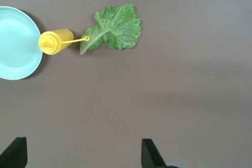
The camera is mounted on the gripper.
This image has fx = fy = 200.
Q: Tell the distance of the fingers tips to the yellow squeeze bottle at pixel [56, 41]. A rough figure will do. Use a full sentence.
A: The yellow squeeze bottle at pixel [56, 41] is located 26 centimeters from the end effector's fingertips.
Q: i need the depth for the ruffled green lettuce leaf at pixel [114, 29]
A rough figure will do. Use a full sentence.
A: Looking through the camera, the ruffled green lettuce leaf at pixel [114, 29] is about 49 centimeters away.
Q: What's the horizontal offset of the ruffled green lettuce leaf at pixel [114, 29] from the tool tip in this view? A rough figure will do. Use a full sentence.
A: Lining my fingers up with the ruffled green lettuce leaf at pixel [114, 29] takes a sideways move of 5 centimeters to the right.
